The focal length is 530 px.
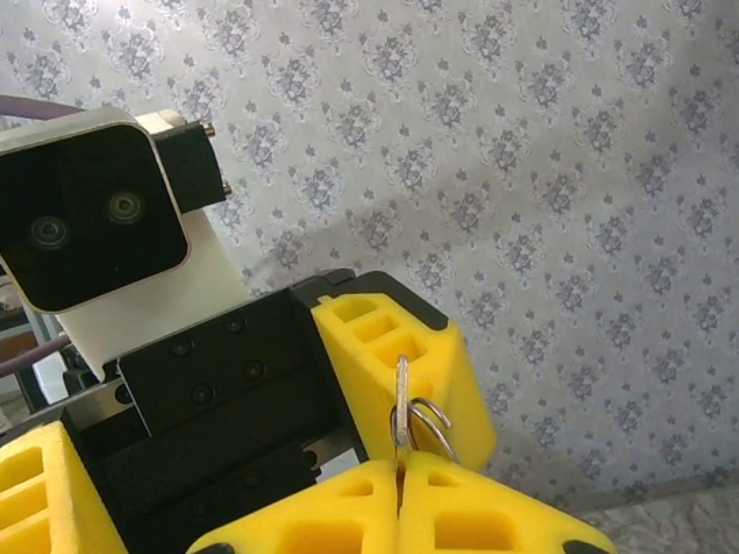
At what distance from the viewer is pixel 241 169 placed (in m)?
0.66

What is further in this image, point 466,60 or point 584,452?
point 584,452

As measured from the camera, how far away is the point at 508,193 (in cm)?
65.2

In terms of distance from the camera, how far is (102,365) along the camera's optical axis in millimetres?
153

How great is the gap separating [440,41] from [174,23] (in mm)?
307

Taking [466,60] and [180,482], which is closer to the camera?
[180,482]

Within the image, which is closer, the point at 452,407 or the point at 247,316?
the point at 452,407

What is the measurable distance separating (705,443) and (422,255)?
0.49 meters

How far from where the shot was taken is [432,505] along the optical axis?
0.07 metres

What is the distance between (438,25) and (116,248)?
56.3 cm

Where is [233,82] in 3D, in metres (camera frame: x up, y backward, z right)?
(0.230, -0.634, -0.160)

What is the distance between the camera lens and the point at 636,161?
25.03 inches

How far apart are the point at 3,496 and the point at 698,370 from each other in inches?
31.31

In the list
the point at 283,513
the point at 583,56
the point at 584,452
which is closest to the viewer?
the point at 283,513

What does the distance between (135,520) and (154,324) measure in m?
0.05

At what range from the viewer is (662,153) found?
63.2cm

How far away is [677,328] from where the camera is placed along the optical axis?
686 millimetres

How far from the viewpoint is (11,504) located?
102mm

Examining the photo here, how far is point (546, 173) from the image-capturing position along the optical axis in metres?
0.64

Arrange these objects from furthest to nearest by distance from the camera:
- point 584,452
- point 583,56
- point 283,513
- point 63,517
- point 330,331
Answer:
1. point 584,452
2. point 583,56
3. point 330,331
4. point 63,517
5. point 283,513

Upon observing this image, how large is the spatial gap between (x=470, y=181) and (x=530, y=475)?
1.408 feet

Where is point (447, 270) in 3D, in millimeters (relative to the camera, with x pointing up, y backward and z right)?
(9, -679, 100)

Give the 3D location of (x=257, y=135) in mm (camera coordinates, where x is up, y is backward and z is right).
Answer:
(171, -648, -134)
